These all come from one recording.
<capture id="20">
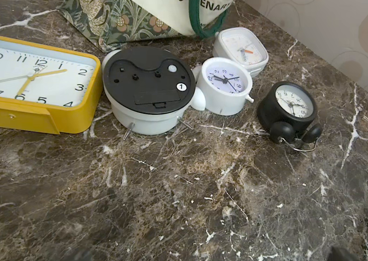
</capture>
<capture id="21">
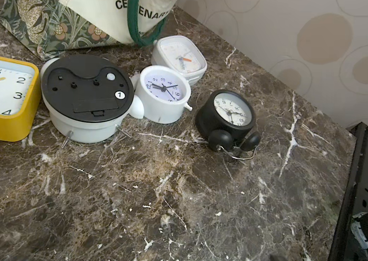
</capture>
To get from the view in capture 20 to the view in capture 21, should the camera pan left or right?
right

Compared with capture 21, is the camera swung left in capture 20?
yes

